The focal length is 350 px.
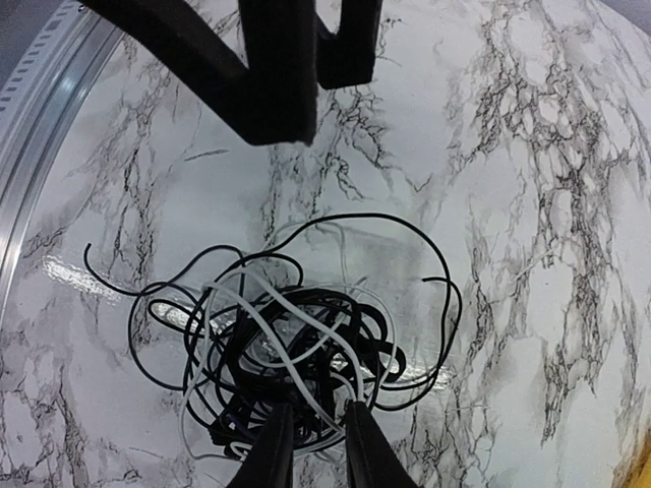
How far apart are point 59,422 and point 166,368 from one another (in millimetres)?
93

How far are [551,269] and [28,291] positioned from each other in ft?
1.168

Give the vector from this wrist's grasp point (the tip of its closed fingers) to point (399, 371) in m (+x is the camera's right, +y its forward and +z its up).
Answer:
(0.043, 0.085, -0.019)

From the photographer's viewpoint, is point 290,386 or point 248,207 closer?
point 290,386

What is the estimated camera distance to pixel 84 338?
17.7 cm

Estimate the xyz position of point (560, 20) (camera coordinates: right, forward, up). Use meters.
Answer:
(0.275, 0.275, 0.249)

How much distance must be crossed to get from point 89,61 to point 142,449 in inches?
11.69

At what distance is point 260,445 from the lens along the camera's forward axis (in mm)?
71

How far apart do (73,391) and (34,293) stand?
0.071 metres

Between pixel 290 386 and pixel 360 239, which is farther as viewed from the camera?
pixel 360 239

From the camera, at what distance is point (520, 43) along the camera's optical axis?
0.835ft

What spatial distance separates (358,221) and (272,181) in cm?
5.6

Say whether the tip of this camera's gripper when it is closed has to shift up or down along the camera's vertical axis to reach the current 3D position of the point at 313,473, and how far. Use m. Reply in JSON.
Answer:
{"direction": "down", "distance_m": 0.078}

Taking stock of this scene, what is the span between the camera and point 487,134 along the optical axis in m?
0.224

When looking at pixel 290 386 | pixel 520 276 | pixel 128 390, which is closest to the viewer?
pixel 290 386

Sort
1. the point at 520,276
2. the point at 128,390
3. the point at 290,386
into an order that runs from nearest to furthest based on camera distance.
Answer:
1. the point at 290,386
2. the point at 128,390
3. the point at 520,276

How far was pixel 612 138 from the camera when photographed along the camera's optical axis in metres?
0.237

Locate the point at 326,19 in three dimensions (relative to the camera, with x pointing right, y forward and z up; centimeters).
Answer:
(0.7, 24.3, 17.7)

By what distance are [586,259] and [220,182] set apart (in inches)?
10.29

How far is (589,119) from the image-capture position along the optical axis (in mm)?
239

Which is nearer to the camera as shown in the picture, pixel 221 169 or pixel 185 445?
pixel 185 445

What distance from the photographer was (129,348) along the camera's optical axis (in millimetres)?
178

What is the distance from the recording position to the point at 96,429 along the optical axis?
0.164 metres

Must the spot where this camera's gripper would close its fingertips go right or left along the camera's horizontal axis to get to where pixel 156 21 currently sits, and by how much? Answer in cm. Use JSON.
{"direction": "left", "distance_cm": 3.0}

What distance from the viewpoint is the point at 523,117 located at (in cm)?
23.1

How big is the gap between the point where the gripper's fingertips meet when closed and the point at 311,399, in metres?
0.057

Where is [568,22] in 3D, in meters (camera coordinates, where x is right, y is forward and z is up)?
(0.288, 0.275, 0.251)
